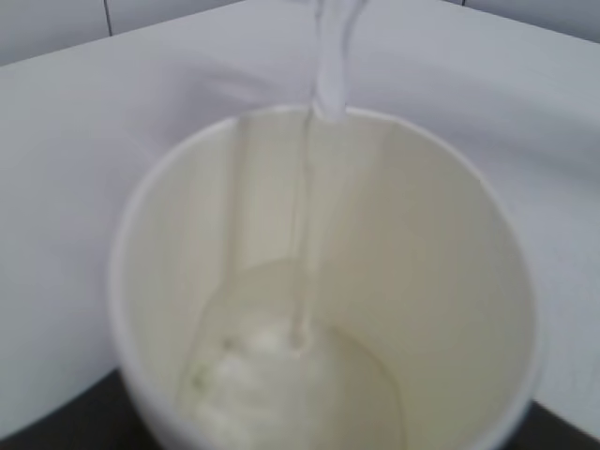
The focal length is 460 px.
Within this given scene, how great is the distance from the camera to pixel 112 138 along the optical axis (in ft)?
0.899

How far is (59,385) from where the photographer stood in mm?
155

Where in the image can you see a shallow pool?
[282,384]

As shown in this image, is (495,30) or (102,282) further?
(495,30)

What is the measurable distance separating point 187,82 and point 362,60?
0.531ft

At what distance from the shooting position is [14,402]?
0.149 m

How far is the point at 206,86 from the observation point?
34.1 cm

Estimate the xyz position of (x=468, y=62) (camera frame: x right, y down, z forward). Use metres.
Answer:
(0.159, -0.140, 0.440)

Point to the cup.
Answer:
[441,282]

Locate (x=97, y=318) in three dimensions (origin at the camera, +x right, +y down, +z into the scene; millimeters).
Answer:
(-77, 41, 177)

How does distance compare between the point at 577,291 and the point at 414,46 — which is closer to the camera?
the point at 577,291

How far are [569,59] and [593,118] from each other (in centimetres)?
14.3

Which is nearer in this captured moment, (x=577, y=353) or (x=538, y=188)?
(x=577, y=353)

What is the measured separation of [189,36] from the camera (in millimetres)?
413

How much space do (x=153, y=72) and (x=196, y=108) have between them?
0.208ft

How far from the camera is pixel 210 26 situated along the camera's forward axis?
43.8 cm

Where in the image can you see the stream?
(308, 235)

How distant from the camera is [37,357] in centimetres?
16.2

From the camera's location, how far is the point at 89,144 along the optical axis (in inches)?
10.49

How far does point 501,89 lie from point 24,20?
378 millimetres
